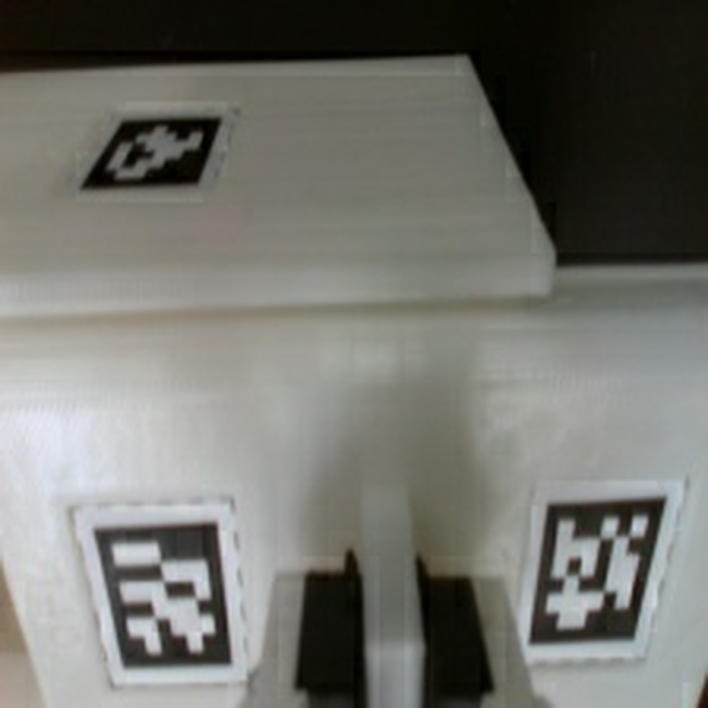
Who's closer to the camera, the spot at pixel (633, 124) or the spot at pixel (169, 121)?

the spot at pixel (169, 121)

